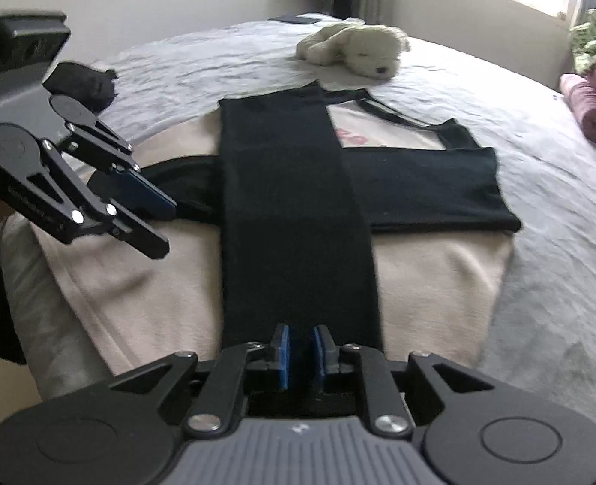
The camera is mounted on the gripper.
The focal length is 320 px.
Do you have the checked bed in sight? No.
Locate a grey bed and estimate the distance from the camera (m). (561, 269), 0.219 m
